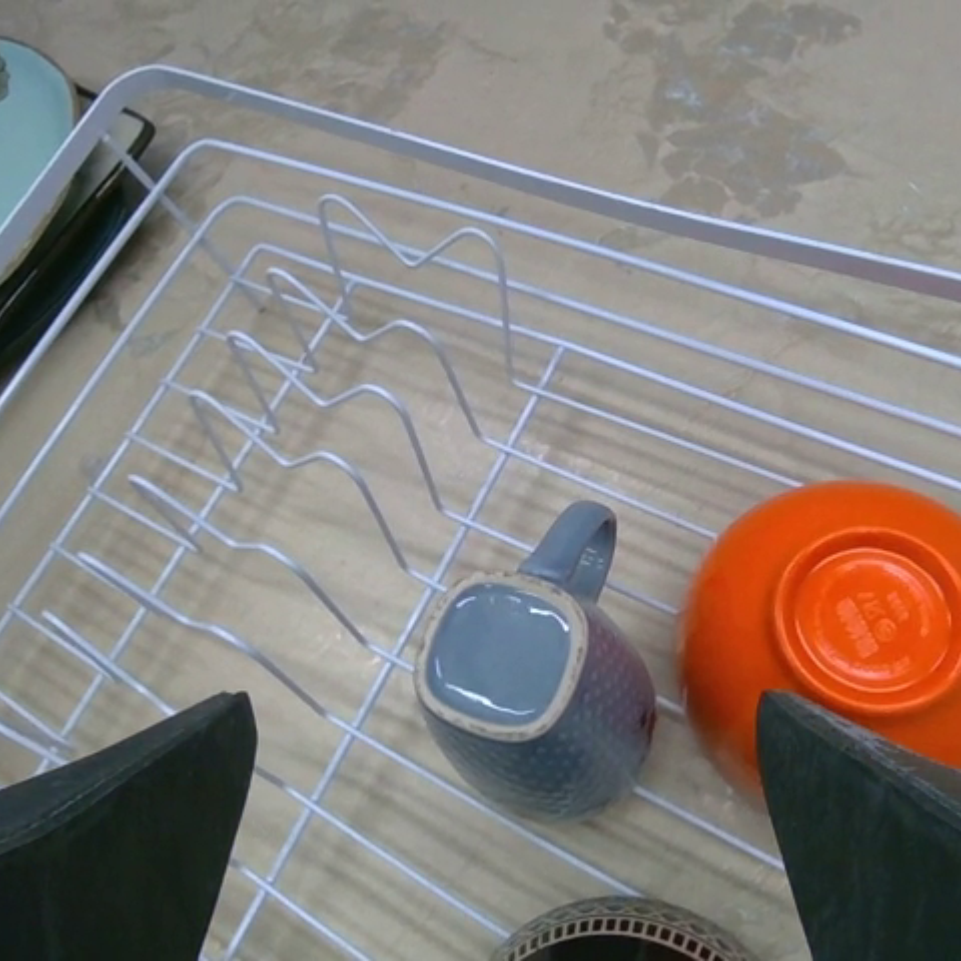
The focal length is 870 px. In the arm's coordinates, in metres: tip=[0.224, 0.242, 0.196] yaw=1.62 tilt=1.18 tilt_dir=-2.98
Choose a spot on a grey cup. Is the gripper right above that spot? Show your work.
Grey cup: at (535, 689)
Going straight down, the gripper lands at: (600, 776)
Error right in the image ≈ -0.009 m
Error up in the image ≈ 0.017 m
Image right, in the arm's axes = (cos(yaw), sin(yaw)) = (cos(1.62), sin(1.62)) = (-0.049, 0.999)
Image up, in the arm's axes = (-sin(yaw), cos(yaw)) = (-0.999, -0.049)
Move = error right × image right + error up × image up = -0.009 × (-0.049, 0.999) + 0.017 × (-0.999, -0.049) = (-0.017, -0.010) m
Goal = tip + move = (0.224, 0.242) + (-0.017, -0.010) = (0.207, 0.232) m
Distance to move = √((-0.017)² + (-0.010)²) = 0.01972 m
Lined up (within 0.02 m)? 0.01972 < 0.02, so yes
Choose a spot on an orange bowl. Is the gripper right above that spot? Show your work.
Orange bowl: at (859, 605)
Going straight down, the gripper lands at: (600, 776)
Error right in the image ≈ 0.074 m
Error up in the image ≈ 0.041 m
Image right, in the arm's axes = (cos(yaw), sin(yaw)) = (cos(1.62), sin(1.62)) = (-0.049, 0.999)
Image up, in the arm's axes = (-sin(yaw), cos(yaw)) = (-0.999, -0.049)
Move = error right × image right + error up × image up = 0.074 × (-0.049, 0.999) + 0.041 × (-0.999, -0.049) = (-0.045, 0.072) m
Goal = tip + move = (0.224, 0.242) + (-0.045, 0.072) = (0.179, 0.314) m
Distance to move = √((-0.045)² + 0.072²) = 0.085 m
Lined up (within 0.02 m)? 0.085 ≥ 0.02, so no
